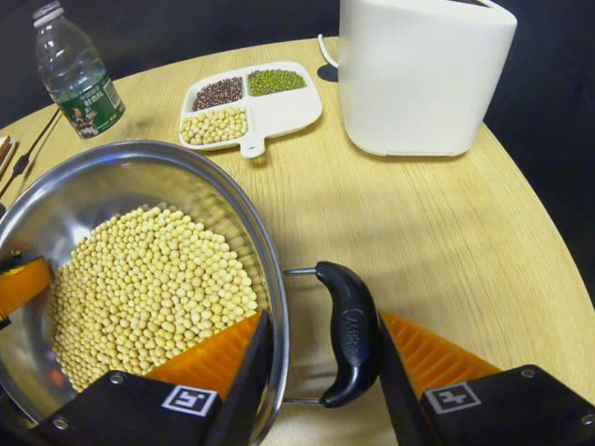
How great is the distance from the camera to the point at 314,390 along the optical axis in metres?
0.16

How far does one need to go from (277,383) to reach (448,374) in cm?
6.5

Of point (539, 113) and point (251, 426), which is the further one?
point (539, 113)

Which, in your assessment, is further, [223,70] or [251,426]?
[223,70]

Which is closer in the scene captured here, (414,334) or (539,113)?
(414,334)

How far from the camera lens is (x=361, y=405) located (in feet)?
0.51

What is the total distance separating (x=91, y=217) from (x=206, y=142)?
0.13m

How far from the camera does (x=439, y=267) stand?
0.655 ft

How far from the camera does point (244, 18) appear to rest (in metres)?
0.45

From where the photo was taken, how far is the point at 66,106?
0.20 m

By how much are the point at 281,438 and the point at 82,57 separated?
35.9 cm

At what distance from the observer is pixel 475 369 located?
80 millimetres

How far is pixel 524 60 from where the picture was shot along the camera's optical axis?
44.0cm

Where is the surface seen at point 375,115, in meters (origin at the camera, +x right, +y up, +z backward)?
(0.060, 0.094, -0.219)

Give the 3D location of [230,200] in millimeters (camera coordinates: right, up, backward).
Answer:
(-35, 14, -160)

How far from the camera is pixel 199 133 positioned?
279mm

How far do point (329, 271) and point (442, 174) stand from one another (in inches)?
6.64
